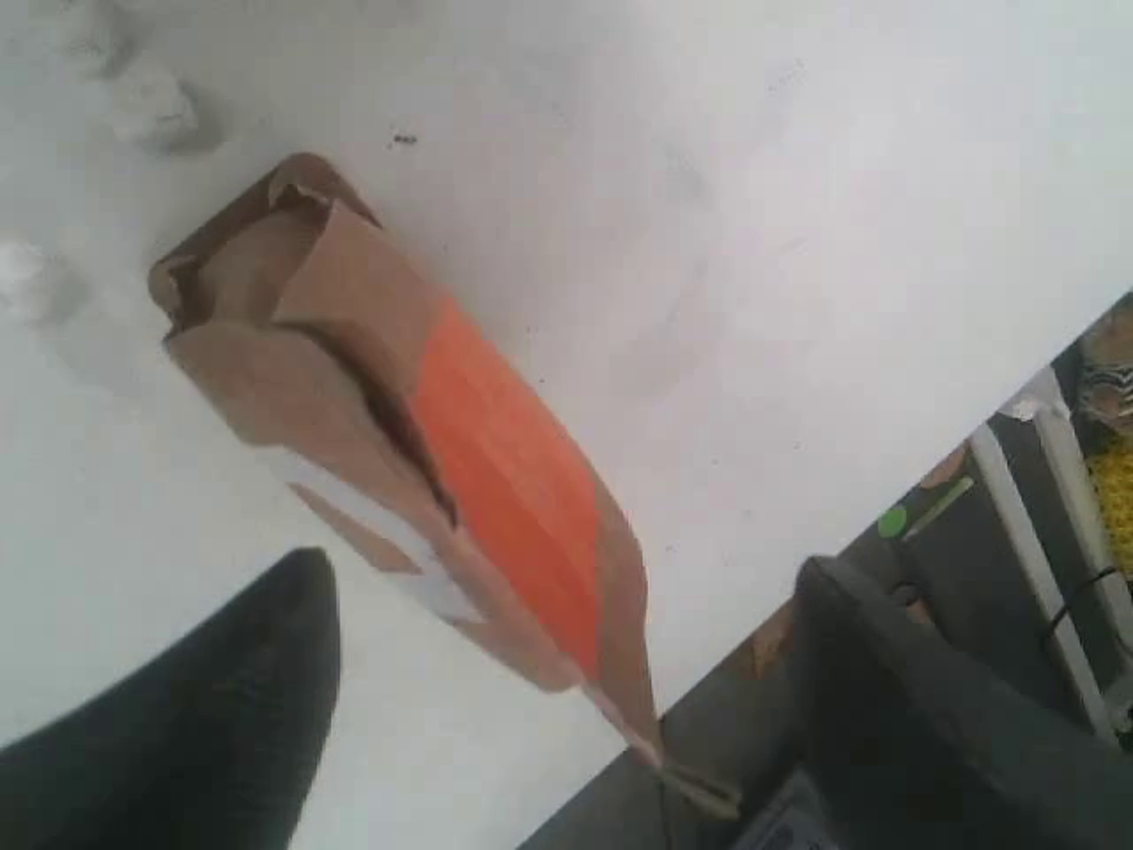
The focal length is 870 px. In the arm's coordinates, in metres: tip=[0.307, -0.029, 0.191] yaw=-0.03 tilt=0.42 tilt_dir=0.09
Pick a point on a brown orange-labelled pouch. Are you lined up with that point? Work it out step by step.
Brown orange-labelled pouch: at (461, 461)
Going straight down, the gripper lands at: (497, 538)
Gap right in the image ≈ -0.003 m
Gap up in the image ≈ 0.010 m
Image right, in the arm's axes = (cos(yaw), sin(yaw)) = (cos(-0.03), sin(-0.03)) = (1.000, -0.030)
Image up, in the arm's axes = (-sin(yaw), cos(yaw)) = (0.030, 1.000)
Move = gap right × image right + gap up × image up = -0.003 × (1.000, -0.030) + 0.010 × (0.030, 1.000) = (-0.003, 0.010) m
Goal = tip + move = (0.307, -0.029) + (-0.003, 0.010) = (0.304, -0.019) m
Distance to move = √((-0.003)² + 0.010²) = 0.010 m
Lined up (within 0.02 m)? 0.010 < 0.02, so yes
